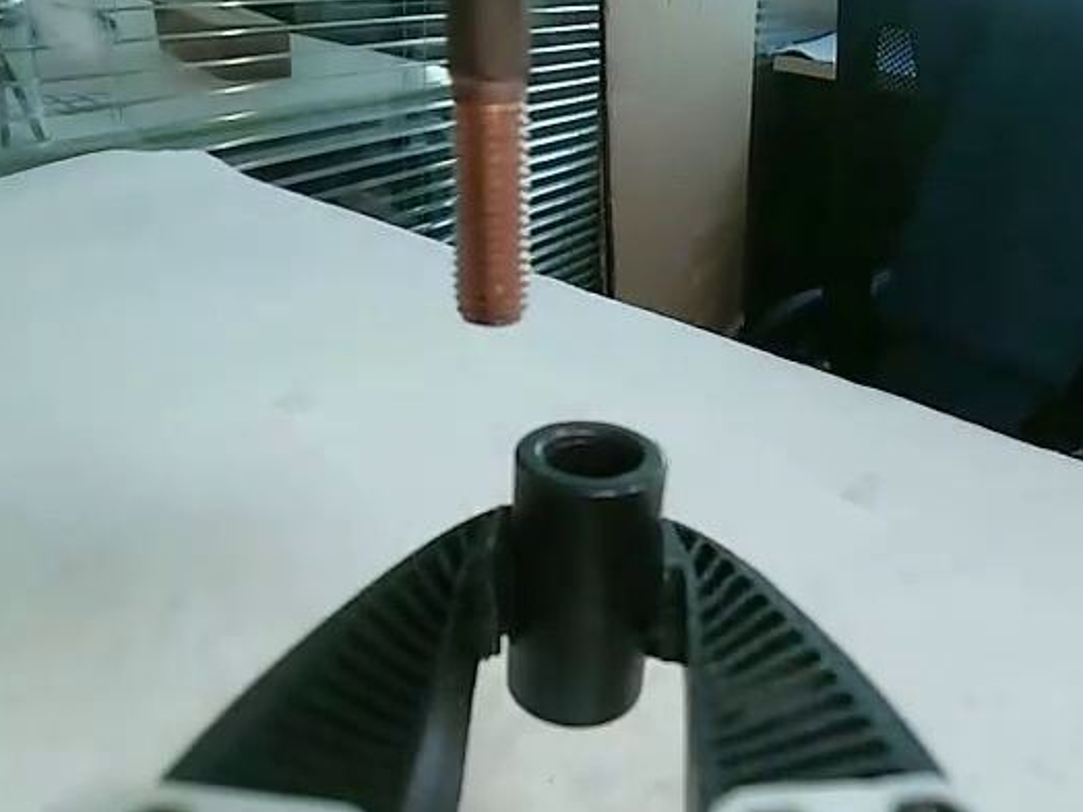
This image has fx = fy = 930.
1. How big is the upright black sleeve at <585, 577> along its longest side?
approx. 41 mm
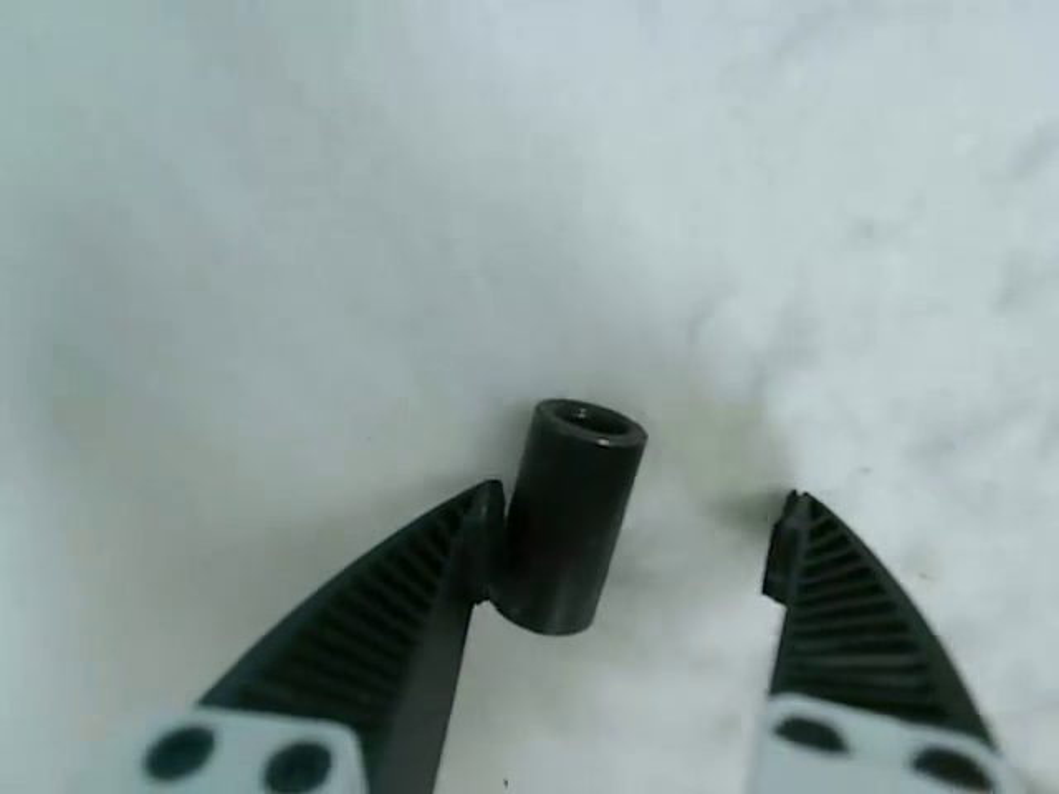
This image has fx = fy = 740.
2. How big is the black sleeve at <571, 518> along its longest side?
approx. 42 mm
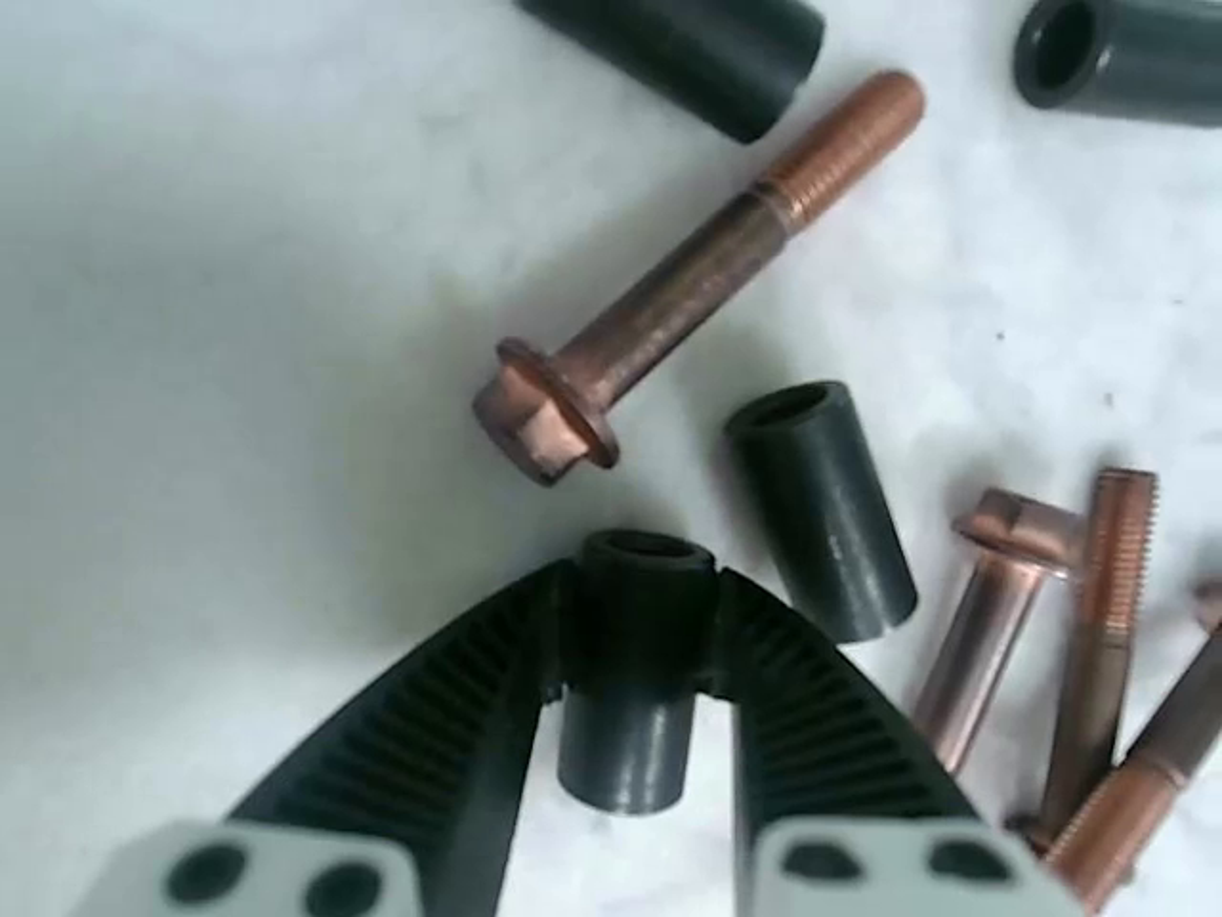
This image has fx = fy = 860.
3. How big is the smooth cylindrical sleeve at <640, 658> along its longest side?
approx. 40 mm
